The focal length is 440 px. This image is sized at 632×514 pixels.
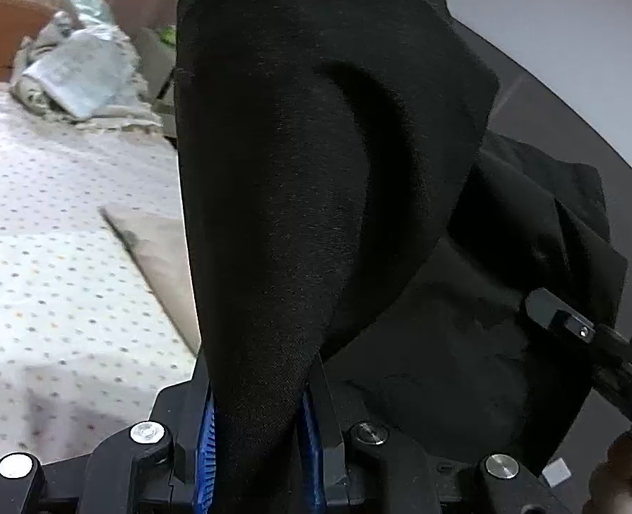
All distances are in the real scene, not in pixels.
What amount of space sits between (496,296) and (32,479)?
213mm

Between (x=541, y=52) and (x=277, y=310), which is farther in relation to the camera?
(x=541, y=52)

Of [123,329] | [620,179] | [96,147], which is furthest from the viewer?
[620,179]

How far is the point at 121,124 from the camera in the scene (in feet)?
2.636

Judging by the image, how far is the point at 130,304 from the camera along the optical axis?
1.756 ft

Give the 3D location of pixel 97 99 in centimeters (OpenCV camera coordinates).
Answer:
(-44.0, -32.2, 76.5)

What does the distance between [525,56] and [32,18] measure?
1381 millimetres

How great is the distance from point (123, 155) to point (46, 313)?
422 millimetres

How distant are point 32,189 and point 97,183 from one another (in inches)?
4.90

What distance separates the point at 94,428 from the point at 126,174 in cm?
49.4

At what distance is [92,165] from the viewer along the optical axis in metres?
0.680

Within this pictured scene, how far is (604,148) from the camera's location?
107.7 centimetres

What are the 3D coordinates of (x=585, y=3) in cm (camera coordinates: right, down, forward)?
(91.9, -79.4, 104.1)

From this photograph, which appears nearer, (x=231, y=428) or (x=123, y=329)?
(x=231, y=428)

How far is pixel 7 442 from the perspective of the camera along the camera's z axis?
302mm

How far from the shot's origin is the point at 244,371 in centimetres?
9.1

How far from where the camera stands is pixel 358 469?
2.93 inches

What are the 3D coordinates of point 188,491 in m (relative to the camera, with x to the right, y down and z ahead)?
(-0.021, 0.041, 0.065)

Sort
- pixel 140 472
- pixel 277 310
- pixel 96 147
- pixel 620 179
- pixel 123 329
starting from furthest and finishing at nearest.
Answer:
pixel 620 179 → pixel 96 147 → pixel 123 329 → pixel 277 310 → pixel 140 472

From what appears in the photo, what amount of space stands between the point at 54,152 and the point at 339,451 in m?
0.747

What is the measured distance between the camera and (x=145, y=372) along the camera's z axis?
0.466 m

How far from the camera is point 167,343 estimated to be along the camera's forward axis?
52.5 cm

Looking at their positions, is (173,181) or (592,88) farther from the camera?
(592,88)
